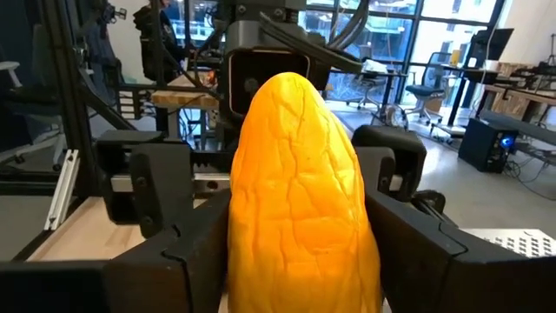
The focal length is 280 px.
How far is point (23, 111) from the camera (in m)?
2.29
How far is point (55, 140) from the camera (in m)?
2.71
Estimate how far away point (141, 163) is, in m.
0.13
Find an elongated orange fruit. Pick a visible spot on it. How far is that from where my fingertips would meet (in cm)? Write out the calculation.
Where the fingertips would meet: pixel (304, 203), depth ≈ 10.9 cm
Elongated orange fruit: pixel (304, 260), depth ≈ 7.2 cm
Ahead = object depth − fingertip depth = 7.2 − 10.9 = -3.7 cm
Right of the fingertips ≈ -0.3 cm
Down from the fingertips ≈ 0.8 cm
Total distance = √(ahead² + right² + down²) = √((-3.7)² + (-0.3)² + 0.8²) = 3.8 cm
